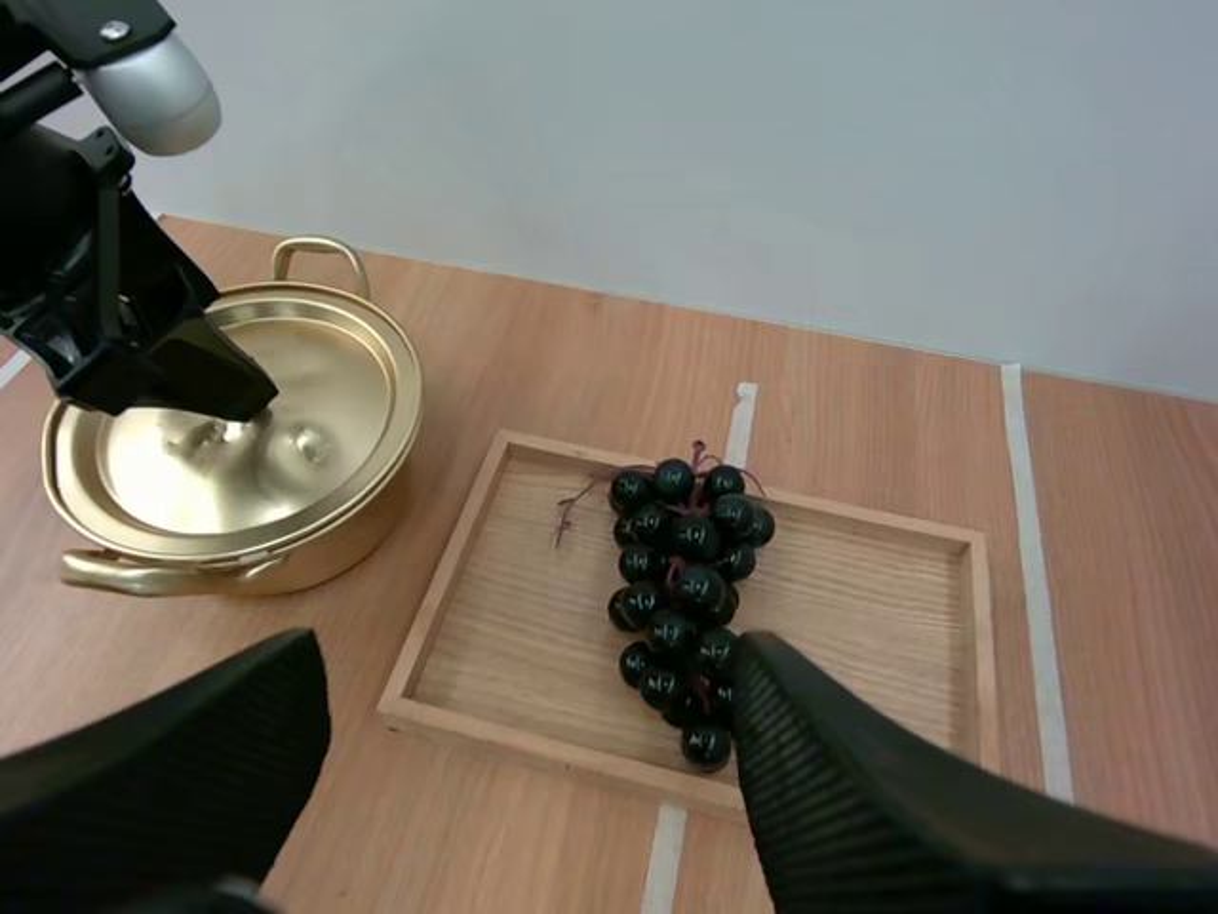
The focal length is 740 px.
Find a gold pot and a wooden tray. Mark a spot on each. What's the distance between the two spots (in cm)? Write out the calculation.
Gold pot: at (273, 503), depth ≈ 31.6 cm
Wooden tray: at (505, 667), depth ≈ 34.1 cm
Gap across the image ≈ 12.3 cm
Depth gap = 34.1 − 31.6 = 2.5 cm
Total distance = √(gap across the image² + depth gap²) = √(12.3² + 2.5²) = 12.6 cm
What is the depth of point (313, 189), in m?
0.492
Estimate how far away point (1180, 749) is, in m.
0.332
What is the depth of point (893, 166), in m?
0.385
